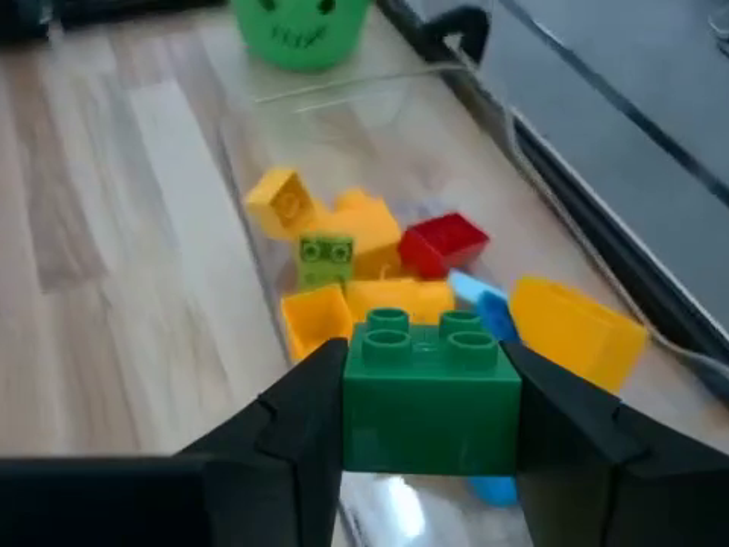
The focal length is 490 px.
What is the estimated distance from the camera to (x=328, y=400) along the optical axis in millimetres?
77

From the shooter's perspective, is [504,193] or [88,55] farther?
[88,55]

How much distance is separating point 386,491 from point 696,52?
283.3cm

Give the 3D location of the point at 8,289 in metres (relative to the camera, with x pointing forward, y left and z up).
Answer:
(0.316, 0.226, -0.010)

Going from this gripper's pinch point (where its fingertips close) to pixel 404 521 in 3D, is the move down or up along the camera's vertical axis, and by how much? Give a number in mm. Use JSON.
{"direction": "down", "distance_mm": 111}

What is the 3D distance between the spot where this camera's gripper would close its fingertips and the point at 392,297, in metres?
0.160

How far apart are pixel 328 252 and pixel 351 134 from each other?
0.174 meters

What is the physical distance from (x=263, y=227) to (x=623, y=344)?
0.207 metres

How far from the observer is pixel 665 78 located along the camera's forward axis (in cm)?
215.1

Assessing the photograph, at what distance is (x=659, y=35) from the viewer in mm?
2356

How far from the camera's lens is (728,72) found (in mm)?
2215

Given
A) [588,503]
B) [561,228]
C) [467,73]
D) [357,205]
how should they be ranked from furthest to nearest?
[467,73] > [561,228] > [357,205] > [588,503]

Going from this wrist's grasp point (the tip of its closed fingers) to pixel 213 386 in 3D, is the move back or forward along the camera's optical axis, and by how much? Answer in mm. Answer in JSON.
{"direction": "forward", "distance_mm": 181}

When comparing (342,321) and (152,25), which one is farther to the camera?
(152,25)

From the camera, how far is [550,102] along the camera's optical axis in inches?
79.39

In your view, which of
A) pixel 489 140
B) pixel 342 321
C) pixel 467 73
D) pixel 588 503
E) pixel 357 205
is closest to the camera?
pixel 588 503

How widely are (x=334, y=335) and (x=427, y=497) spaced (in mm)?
103

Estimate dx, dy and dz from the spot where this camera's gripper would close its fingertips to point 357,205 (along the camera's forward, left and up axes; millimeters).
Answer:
(220, 18, 64)

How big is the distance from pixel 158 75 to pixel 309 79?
5.29 inches

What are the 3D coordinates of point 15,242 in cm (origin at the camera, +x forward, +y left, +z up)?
(33.6, 23.6, 2.1)

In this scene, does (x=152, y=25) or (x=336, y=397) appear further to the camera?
(x=152, y=25)

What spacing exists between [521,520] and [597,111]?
2.109m

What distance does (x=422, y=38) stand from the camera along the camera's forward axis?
19.06 inches

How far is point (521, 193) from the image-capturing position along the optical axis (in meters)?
0.393

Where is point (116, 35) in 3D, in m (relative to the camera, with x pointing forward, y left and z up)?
(0.474, 0.237, 0.227)

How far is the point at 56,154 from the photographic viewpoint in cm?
38.4

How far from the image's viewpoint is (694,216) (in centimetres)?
169.8
